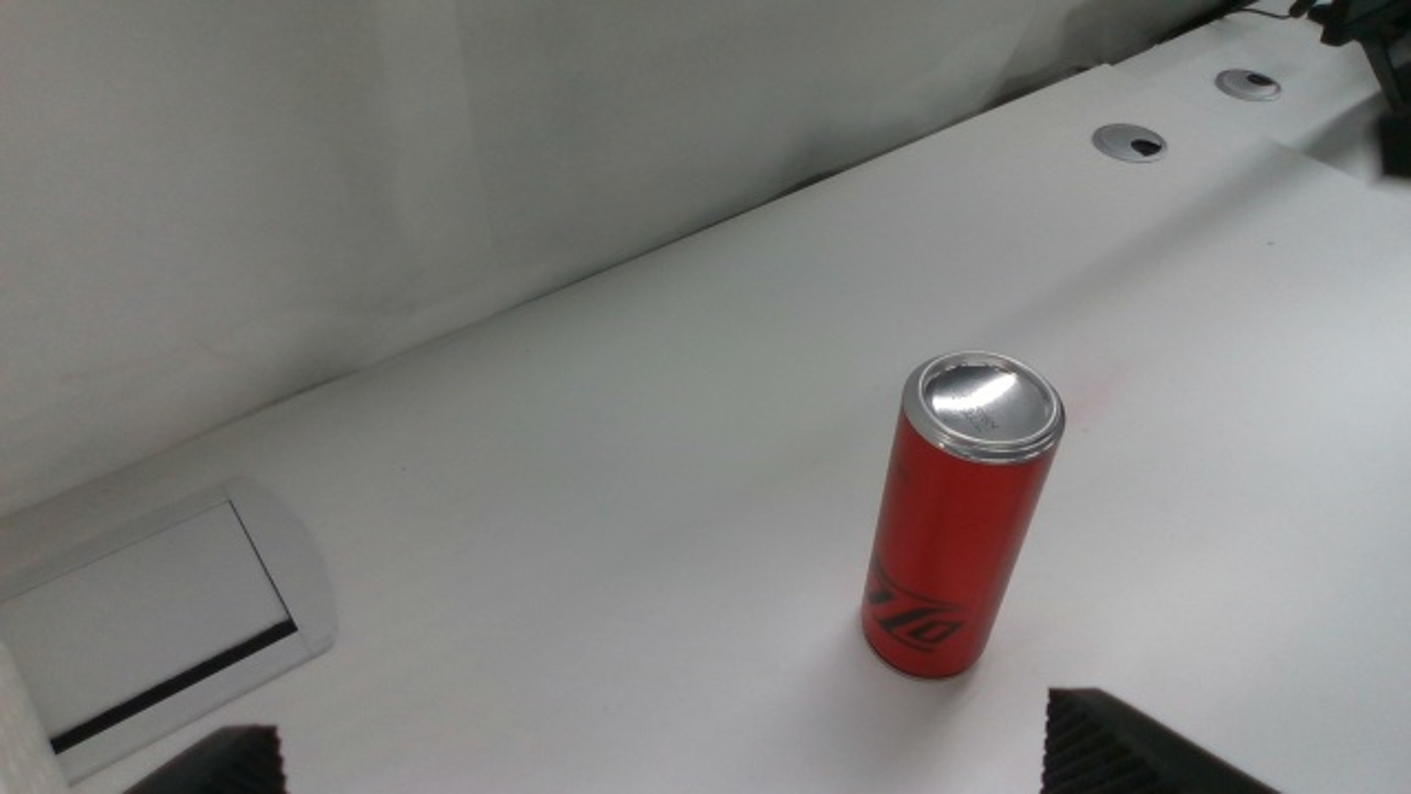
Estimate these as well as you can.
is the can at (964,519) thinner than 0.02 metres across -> no
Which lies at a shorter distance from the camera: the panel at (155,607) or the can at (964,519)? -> the can
